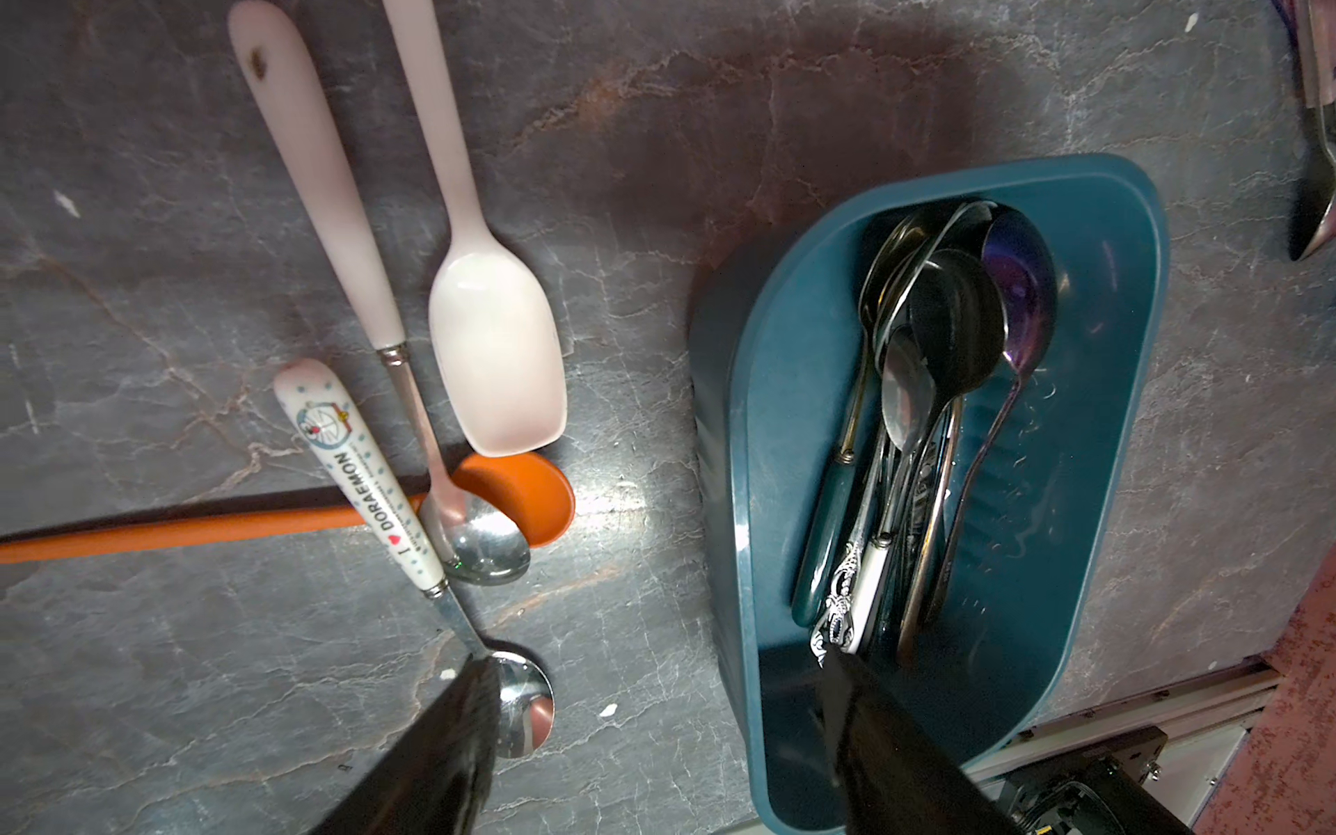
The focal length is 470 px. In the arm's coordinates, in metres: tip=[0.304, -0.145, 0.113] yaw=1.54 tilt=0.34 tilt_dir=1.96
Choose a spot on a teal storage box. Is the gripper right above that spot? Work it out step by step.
Teal storage box: pixel (786, 346)
Spot straight below the gripper: (583, 466)
Offset right in the image ~ 0.086 m
Offset up in the image ~ 0.041 m
Image right, in the arm's axes = (cos(yaw), sin(yaw)) = (cos(1.54), sin(1.54)) = (0.031, 1.000)
Image up, in the arm's axes = (-sin(yaw), cos(yaw)) = (-1.000, 0.031)
Move = offset right * image right + offset up * image up = 0.086 * (0.031, 1.000) + 0.041 * (-1.000, 0.031) = (-0.038, 0.087) m
Target = tip + move = (0.304, -0.145) + (-0.038, 0.087) = (0.266, -0.058) m
Length of the move = sqrt((-0.038)**2 + 0.087**2) = 0.095 m
Lined up (within 0.02 m)? 0.095 >= 0.02, so no
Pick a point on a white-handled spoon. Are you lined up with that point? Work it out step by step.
White-handled spoon: pixel (313, 395)
Spot straight below the gripper: (583, 466)
Offset right in the image ~ -0.075 m
Offset up in the image ~ 0.043 m
Image right, in the arm's axes = (cos(yaw), sin(yaw)) = (cos(1.54), sin(1.54)) = (0.031, 1.000)
Image up, in the arm's axes = (-sin(yaw), cos(yaw)) = (-1.000, 0.031)
Move = offset right * image right + offset up * image up = -0.075 * (0.031, 1.000) + 0.043 * (-1.000, 0.031) = (-0.045, -0.074) m
Target = tip + move = (0.304, -0.145) + (-0.045, -0.074) = (0.259, -0.219) m
Length of the move = sqrt((-0.045)**2 + (-0.074)**2) = 0.087 m
Lined up (within 0.02 m)? 0.087 >= 0.02, so no
